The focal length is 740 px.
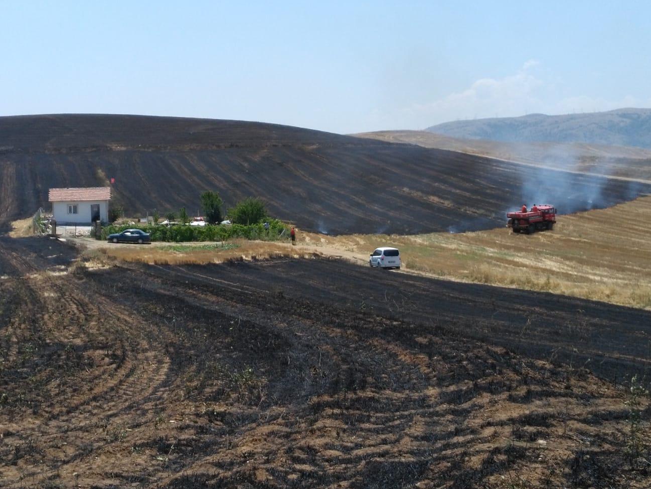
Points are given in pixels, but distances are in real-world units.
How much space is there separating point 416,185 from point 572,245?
2689 centimetres

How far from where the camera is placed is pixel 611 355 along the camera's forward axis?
18.6m

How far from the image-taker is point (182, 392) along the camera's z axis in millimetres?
15063

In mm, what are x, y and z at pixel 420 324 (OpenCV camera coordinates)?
(2884, 2420, 22756)

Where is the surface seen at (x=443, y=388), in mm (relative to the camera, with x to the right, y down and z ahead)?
(2382, 2909, 15135)

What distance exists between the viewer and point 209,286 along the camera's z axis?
105 feet

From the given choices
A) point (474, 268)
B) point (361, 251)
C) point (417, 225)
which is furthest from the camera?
point (417, 225)

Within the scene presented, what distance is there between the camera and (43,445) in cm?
1188

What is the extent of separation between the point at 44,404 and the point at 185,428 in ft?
11.7

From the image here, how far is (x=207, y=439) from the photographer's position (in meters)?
12.0

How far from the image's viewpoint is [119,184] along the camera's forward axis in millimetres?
73967

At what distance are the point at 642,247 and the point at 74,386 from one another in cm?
4610

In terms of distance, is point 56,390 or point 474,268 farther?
point 474,268

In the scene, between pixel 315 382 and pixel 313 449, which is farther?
pixel 315 382

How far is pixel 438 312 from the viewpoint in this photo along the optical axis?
25.4m

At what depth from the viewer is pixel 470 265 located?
42.1m

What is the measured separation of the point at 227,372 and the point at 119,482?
255 inches

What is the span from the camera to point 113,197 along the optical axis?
69.3 meters

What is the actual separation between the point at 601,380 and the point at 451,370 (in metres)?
3.10

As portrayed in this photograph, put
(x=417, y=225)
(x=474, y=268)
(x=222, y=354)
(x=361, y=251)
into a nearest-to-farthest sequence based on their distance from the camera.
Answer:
(x=222, y=354) < (x=474, y=268) < (x=361, y=251) < (x=417, y=225)

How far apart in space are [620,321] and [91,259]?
2816 cm

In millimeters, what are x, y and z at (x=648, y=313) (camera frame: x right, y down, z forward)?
(11244, 2397, 26219)

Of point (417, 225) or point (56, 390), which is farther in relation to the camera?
point (417, 225)
